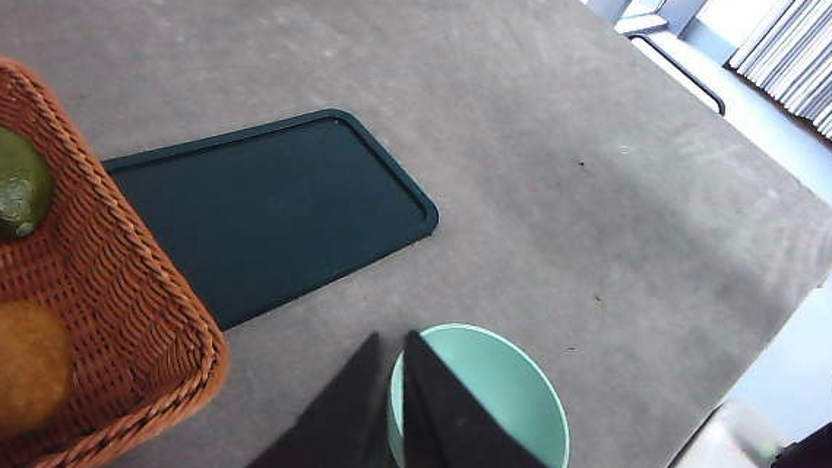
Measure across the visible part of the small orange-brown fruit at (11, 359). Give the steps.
Actual size: about 6.9 cm
Opposite edges: (11, 302), (11, 438)
Size in the image = 438 - 302 = 136 px
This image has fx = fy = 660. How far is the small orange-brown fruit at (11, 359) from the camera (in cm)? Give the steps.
Depth = focal length * actual size / size in the image = 660 * 6.9 / 136 = 33.5 cm
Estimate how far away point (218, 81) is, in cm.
62.0
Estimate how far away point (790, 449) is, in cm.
52.6
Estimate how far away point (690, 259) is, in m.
0.700
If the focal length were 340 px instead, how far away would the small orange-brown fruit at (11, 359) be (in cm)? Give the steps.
Depth = focal length * actual size / size in the image = 340 * 6.9 / 136 = 17.2 cm
